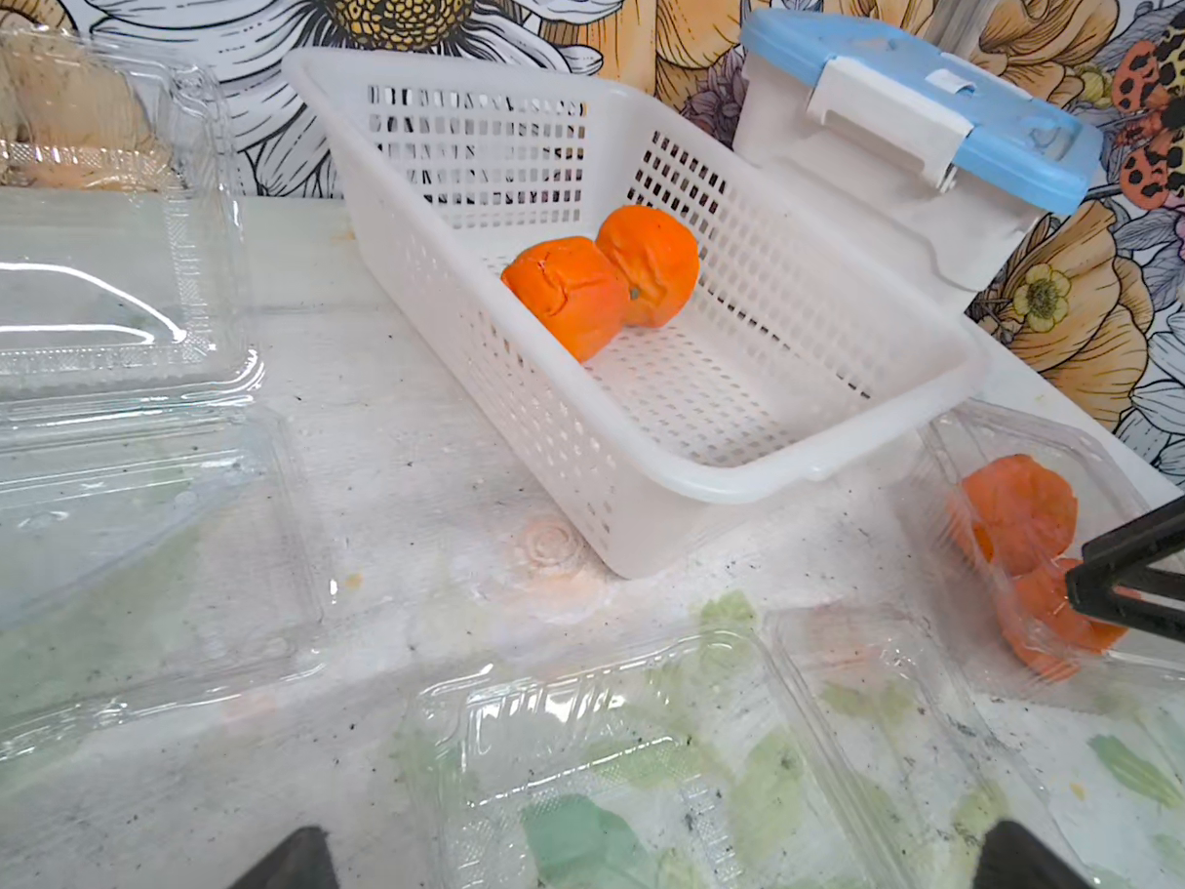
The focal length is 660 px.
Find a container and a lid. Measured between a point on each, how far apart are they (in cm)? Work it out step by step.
Container: pixel (909, 149), depth ≈ 40.0 cm
Lid: pixel (1032, 149), depth ≈ 38.5 cm
Difference across the image ≈ 6.7 cm
Depth difference = 40.0 − 38.5 = 1.5 cm
Straight-line distance = √(difference across the image² + depth difference²) = √(6.7² + 1.5²) = 6.9 cm
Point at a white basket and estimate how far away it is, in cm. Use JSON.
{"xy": [805, 360], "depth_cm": 44.8}
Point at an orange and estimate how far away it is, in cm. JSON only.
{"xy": [649, 242], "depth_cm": 41.6}
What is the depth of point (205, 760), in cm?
20.6
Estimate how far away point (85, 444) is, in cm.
26.4
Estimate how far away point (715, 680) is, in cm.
28.3
